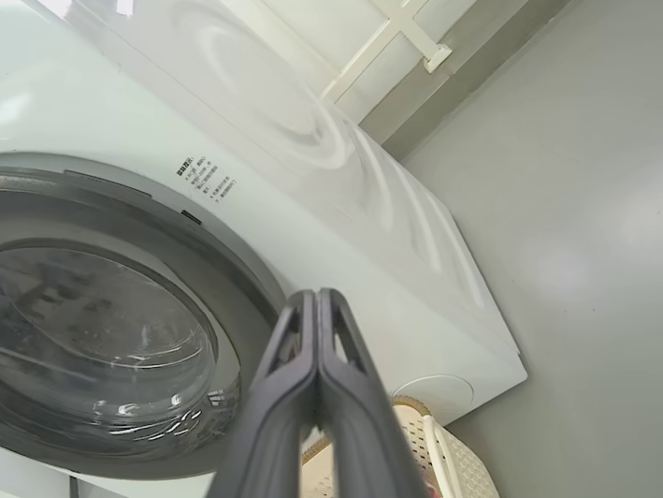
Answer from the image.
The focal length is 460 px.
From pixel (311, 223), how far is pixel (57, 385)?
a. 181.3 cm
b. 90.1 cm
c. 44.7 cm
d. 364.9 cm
c.

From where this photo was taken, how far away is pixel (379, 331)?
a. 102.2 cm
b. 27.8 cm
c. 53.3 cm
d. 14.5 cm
c.

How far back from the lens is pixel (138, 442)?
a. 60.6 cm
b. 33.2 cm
a.

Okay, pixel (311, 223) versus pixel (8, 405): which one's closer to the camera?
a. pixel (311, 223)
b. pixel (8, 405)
a.

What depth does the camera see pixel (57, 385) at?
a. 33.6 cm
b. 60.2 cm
b.

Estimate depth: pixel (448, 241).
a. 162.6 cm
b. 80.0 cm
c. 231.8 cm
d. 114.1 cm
b.

